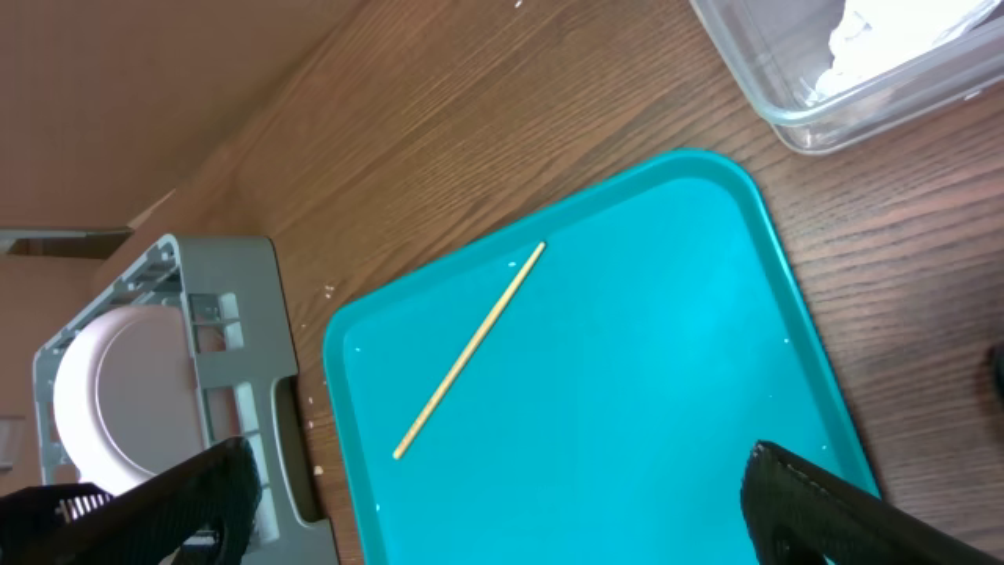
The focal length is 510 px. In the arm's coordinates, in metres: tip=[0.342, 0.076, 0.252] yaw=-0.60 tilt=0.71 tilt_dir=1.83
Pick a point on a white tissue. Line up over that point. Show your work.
White tissue: at (890, 30)
Going straight down, the gripper lands at: (729, 344)
Gap right in the image: about 0.077 m
Gap up in the image: about 0.158 m
Image right, in the arm's axes = (cos(yaw), sin(yaw)) = (cos(-0.60), sin(-0.60)) = (0.825, -0.565)
Image up, in the arm's axes = (-sin(yaw), cos(yaw)) = (0.565, 0.825)
Move = gap right * image right + gap up * image up = 0.077 * (0.825, -0.565) + 0.158 * (0.565, 0.825) = (0.153, 0.087) m
Goal = tip + move = (0.342, 0.076) + (0.153, 0.087) = (0.495, 0.163) m
Length of the move = sqrt(0.153^2 + 0.087^2) = 0.176 m
Already lined up (within 0.02 m)? 0.176 >= 0.02, so no
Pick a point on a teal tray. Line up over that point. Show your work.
Teal tray: at (647, 366)
Going straight down, the gripper lands at: (729, 344)
Gap right in the image: about -0.050 m
Gap up in the image: about -0.019 m
Image right, in the arm's axes = (cos(yaw), sin(yaw)) = (cos(-0.60), sin(-0.60)) = (0.825, -0.565)
Image up, in the arm's axes = (-sin(yaw), cos(yaw)) = (0.565, 0.825)
Move = gap right * image right + gap up * image up = -0.050 * (0.825, -0.565) + (-0.019) * (0.565, 0.825) = (-0.052, 0.013) m
Goal = tip + move = (0.342, 0.076) + (-0.052, 0.013) = (0.290, 0.089) m
Length of the move = sqrt((-0.052)^2 + 0.013^2) = 0.054 m
Already lined up (within 0.02 m)? 0.054 >= 0.02, so no
